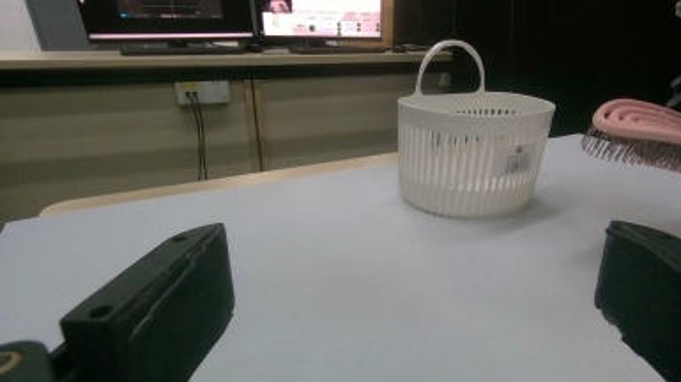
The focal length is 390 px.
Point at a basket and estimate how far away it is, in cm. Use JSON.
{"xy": [474, 151], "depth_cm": 34.0}
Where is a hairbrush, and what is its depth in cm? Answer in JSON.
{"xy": [653, 133], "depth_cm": 25.6}
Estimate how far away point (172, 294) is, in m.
0.066
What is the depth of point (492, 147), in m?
0.337
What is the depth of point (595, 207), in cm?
40.4
